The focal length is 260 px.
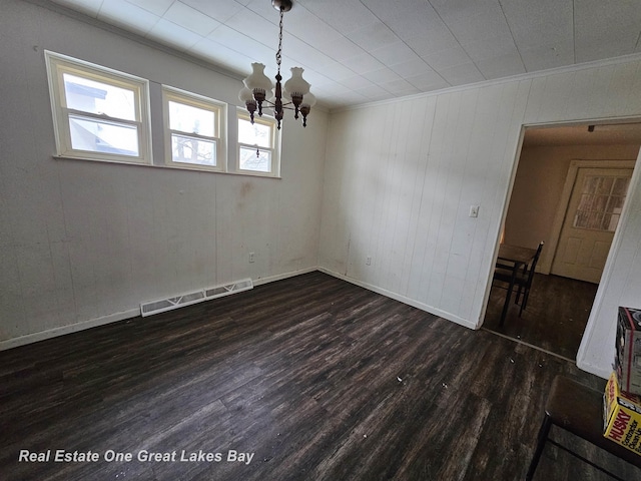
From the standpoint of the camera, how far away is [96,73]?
7.43 ft

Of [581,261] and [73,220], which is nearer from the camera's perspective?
[73,220]

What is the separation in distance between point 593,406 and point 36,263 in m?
3.82

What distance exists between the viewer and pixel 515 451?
1531mm

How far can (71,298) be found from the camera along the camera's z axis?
232cm

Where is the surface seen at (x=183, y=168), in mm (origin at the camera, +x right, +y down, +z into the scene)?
(-1455, -762, 2789)

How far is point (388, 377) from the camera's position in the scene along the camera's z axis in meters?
2.09

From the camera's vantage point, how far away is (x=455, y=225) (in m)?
2.99

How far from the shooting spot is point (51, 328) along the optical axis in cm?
226

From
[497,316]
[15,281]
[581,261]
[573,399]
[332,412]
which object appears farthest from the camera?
[581,261]

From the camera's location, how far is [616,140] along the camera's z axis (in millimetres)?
4234

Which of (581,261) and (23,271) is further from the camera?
(581,261)

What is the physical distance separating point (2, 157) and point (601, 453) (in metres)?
4.42

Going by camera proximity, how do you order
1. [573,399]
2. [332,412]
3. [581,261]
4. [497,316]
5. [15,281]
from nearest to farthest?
[573,399], [332,412], [15,281], [497,316], [581,261]

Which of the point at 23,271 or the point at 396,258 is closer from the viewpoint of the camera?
the point at 23,271

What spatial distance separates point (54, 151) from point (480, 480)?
142 inches

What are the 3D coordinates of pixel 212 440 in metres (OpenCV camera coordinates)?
(-0.61, 1.13, 1.49)

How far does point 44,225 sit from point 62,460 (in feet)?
5.70

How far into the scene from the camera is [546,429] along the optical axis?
1257mm

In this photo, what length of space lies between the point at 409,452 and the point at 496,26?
2.76 m

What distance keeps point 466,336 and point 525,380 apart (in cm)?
65

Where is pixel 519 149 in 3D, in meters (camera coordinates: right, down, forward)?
(1.95, -0.89, 2.57)

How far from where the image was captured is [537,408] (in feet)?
6.08
